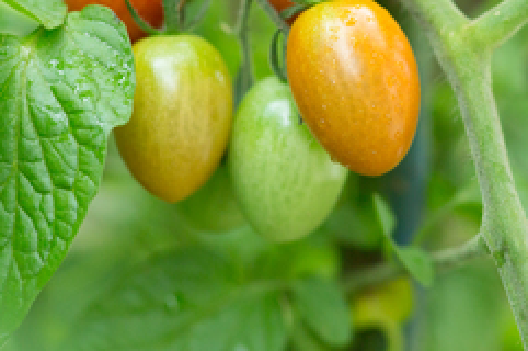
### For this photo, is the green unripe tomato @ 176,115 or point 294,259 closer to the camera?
The green unripe tomato @ 176,115.

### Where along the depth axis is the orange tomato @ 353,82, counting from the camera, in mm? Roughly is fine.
247 millimeters.

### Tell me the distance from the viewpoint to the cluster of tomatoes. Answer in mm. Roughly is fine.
266 millimeters.

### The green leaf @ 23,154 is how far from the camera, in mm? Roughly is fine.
243 millimeters.

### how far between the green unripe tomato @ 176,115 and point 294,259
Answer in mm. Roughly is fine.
107 millimeters.

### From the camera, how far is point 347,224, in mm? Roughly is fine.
342 millimeters.

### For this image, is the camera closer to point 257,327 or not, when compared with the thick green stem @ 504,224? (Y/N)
N.

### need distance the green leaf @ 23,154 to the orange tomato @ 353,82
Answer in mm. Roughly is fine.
65 millimeters.

